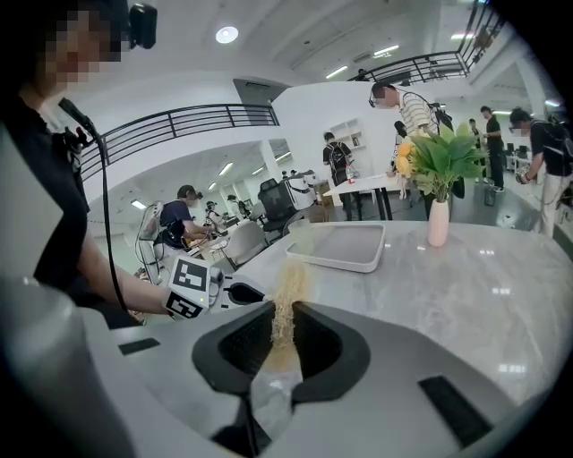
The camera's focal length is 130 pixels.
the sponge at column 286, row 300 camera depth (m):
0.1
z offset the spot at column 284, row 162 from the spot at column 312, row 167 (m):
0.6
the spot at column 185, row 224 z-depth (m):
1.0
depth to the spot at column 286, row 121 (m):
3.4
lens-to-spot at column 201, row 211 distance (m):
3.7
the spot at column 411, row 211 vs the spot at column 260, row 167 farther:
spot at column 260, row 167
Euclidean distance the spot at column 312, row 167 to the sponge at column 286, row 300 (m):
4.0
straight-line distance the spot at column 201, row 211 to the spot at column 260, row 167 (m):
2.4
